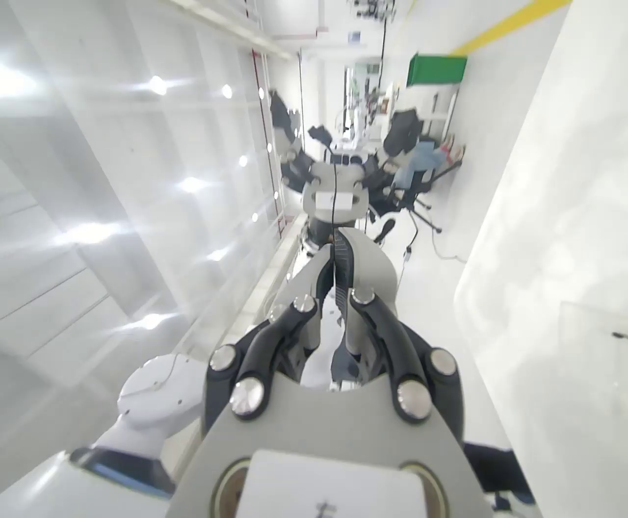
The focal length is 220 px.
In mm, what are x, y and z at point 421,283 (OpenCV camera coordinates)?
(1161, 540, 2865)

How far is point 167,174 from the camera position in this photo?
12.128 feet

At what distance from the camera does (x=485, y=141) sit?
161.6cm

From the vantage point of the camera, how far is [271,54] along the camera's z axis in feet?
18.915

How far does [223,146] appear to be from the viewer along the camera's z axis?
476.6cm

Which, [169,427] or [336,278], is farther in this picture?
[169,427]

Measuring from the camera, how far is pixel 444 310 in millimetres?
2107

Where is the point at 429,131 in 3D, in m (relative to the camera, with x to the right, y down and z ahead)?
(1.159, -1.331, 2.625)

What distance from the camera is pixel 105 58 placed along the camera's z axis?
2911 millimetres

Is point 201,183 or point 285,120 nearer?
point 285,120

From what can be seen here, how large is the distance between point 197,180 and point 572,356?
16.669ft

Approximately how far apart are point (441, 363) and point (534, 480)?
33.4cm

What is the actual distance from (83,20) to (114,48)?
1.164ft

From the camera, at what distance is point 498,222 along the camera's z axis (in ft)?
1.101

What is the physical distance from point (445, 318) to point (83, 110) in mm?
4886

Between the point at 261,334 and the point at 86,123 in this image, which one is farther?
the point at 86,123

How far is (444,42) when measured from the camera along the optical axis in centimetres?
242.2
